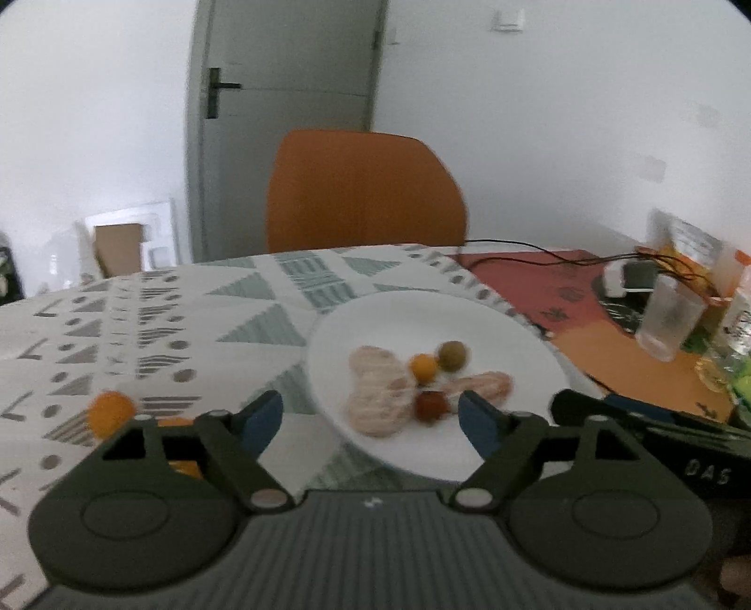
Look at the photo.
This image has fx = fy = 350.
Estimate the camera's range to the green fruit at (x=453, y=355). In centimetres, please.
The depth is 27.4 cm.
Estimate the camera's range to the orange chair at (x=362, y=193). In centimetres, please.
The depth is 72.8 cm.
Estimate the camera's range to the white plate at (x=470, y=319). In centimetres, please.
The depth is 31.5 cm.
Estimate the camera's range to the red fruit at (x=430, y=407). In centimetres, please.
The depth is 22.6 cm.
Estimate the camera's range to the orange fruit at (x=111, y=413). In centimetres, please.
The depth is 17.0 cm.
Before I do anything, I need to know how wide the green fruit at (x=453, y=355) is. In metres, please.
Probably around 0.026 m.
